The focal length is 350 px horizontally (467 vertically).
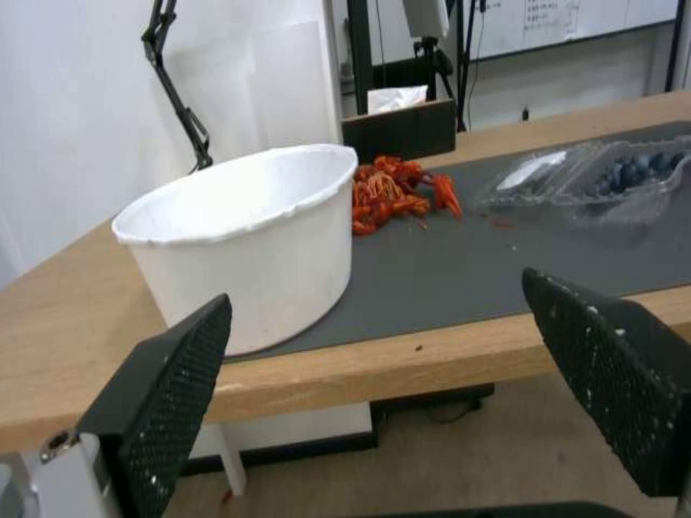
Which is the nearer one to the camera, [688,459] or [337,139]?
[688,459]

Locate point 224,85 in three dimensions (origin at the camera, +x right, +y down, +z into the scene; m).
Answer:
(-0.279, -0.313, 0.816)

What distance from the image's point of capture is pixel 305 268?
270 millimetres

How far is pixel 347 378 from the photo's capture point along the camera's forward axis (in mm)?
249

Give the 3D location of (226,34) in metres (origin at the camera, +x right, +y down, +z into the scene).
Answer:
(-0.264, -0.387, 0.784)

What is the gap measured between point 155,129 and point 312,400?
31.05 inches

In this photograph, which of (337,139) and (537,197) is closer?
(537,197)

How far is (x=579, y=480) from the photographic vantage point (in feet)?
3.174

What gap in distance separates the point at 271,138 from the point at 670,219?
71.7cm

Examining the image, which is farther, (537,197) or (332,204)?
(537,197)

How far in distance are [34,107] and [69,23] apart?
0.181 m

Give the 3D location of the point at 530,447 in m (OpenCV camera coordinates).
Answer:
(0.571, 0.424, 1.063)

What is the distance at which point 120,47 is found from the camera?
0.783m

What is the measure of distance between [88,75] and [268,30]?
427 mm

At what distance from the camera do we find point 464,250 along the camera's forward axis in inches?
14.20

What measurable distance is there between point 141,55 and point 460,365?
0.869 m

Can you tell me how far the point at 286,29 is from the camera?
2.500ft

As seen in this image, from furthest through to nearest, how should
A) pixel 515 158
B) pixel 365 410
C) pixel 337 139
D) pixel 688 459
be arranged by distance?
pixel 365 410 → pixel 337 139 → pixel 515 158 → pixel 688 459

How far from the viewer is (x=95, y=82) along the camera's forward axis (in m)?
0.803

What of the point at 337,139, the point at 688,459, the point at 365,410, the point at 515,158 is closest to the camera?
the point at 688,459

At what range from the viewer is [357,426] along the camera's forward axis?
44.05 inches

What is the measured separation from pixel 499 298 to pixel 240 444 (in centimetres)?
104.4

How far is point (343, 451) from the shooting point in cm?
113.9
